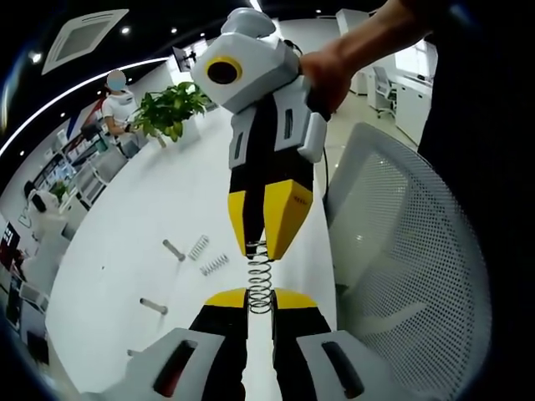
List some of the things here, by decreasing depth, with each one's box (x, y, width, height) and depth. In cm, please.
- white cabinet: [350, 71, 19, 24], 295.4 cm
- white office chair: [373, 66, 24, 52], 177.4 cm
- green potted plant: [134, 82, 76, 65], 56.7 cm

